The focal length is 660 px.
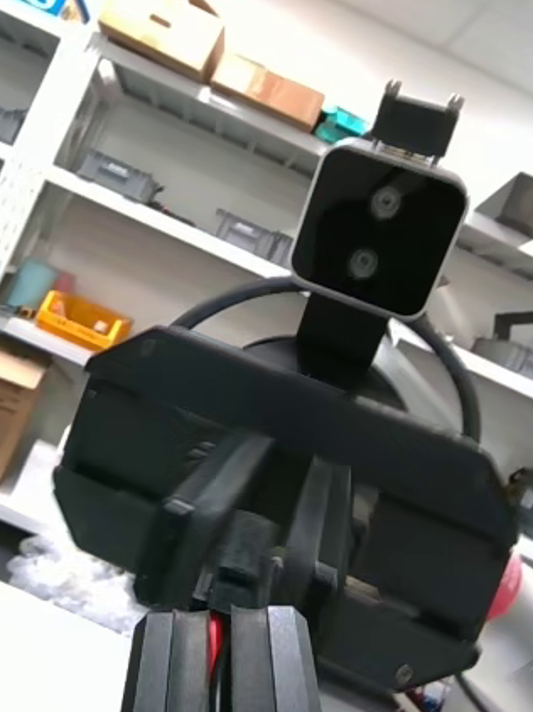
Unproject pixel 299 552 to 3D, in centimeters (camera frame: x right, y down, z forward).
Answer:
(0.6, 3.5, 11.9)

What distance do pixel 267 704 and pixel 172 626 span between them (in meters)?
0.018

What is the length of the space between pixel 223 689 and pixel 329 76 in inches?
111.01

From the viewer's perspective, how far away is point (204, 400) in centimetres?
18.3

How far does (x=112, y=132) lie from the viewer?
2.429 m

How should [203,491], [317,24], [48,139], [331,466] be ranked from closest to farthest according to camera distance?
[203,491] < [331,466] < [48,139] < [317,24]

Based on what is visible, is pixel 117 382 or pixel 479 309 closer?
pixel 117 382

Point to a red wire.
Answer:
(218, 648)

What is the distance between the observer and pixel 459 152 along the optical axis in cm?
272.3

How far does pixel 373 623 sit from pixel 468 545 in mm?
32

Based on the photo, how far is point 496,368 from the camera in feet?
7.966

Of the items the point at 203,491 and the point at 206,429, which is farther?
the point at 206,429

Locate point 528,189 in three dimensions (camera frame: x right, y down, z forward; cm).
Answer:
(87.1, -55.5, 221.1)

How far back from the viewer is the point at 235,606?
0.332 ft

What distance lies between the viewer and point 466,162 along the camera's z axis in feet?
8.947

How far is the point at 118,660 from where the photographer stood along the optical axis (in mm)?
815

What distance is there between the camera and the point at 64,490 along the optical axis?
188 mm

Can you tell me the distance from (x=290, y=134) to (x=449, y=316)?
3.354 feet
